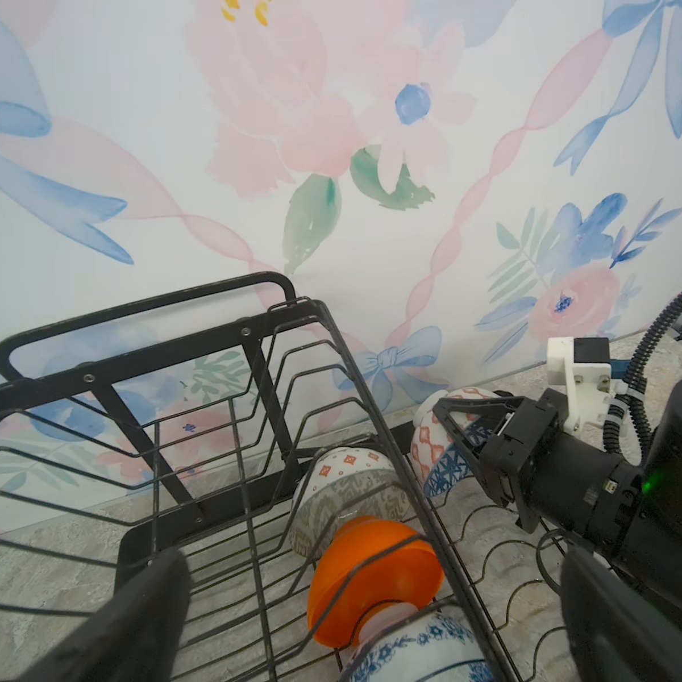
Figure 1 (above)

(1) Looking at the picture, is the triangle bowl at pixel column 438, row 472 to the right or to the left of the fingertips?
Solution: right
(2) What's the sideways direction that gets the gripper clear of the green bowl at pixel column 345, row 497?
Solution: right
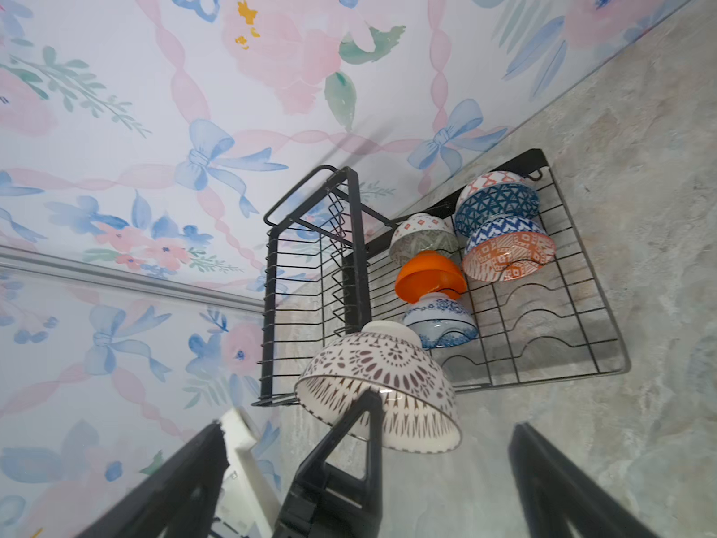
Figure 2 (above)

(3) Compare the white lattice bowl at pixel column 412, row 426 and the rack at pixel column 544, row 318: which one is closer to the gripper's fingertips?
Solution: white lattice bowl
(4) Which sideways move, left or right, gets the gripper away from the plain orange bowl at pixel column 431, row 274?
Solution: left
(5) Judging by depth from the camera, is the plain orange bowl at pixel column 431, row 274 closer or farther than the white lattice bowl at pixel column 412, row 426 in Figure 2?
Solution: farther
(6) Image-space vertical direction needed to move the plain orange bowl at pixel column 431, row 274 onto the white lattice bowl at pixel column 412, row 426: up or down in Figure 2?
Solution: down
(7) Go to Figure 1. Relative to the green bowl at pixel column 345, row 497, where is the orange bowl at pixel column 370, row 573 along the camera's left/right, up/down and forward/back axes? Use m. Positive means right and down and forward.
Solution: +0.021, +0.041, -0.031
